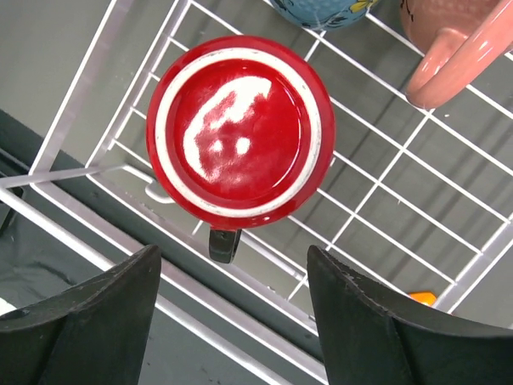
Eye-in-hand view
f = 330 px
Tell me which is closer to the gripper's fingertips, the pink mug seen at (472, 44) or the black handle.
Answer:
the black handle
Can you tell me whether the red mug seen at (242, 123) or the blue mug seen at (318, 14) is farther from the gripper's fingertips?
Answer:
the blue mug
